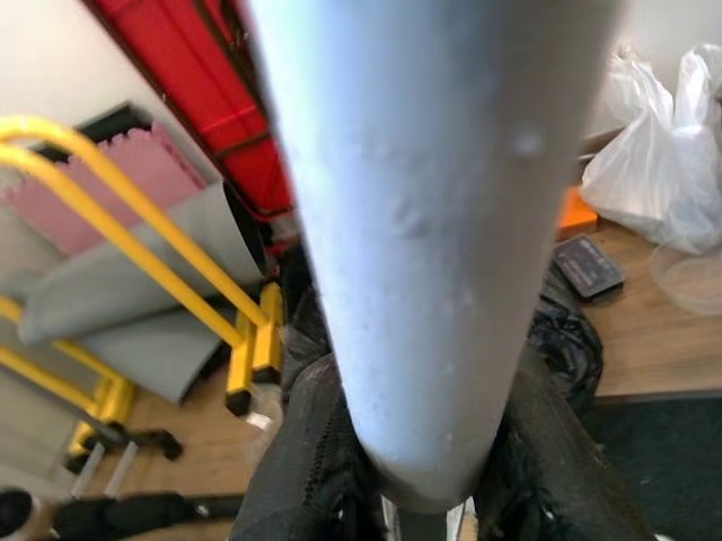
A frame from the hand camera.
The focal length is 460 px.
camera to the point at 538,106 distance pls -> 4.1 cm
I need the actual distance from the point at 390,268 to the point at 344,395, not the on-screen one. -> 2.6 cm
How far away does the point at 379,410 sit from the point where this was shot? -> 6.1 cm
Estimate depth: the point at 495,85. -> 4.0 cm
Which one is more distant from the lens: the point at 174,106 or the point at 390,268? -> the point at 174,106
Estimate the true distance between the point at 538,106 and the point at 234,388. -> 114.9 cm
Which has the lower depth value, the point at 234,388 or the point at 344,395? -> the point at 344,395
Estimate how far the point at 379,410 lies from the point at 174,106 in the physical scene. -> 111.3 cm
